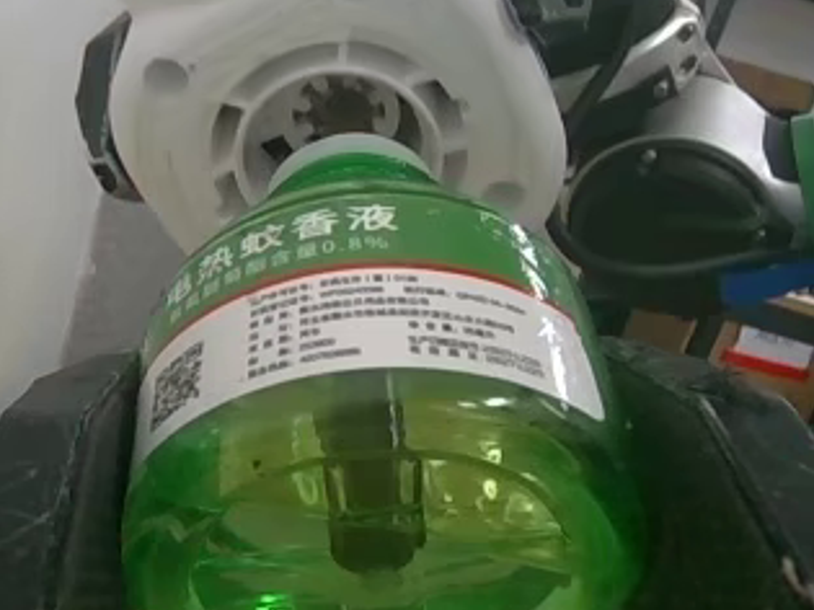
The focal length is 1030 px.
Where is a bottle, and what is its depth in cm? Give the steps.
Position in the image: (381, 502)
Endpoints: (138, 414), (616, 414)
Apparent size = 616 - 138 = 478 px
Real size ~ 3.6 cm
Distance = focal length * real size / apparent size = 1030 * 3.6 / 478 = 7.8 cm
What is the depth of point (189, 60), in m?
0.121
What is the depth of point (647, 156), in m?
0.301
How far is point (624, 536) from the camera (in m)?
0.076
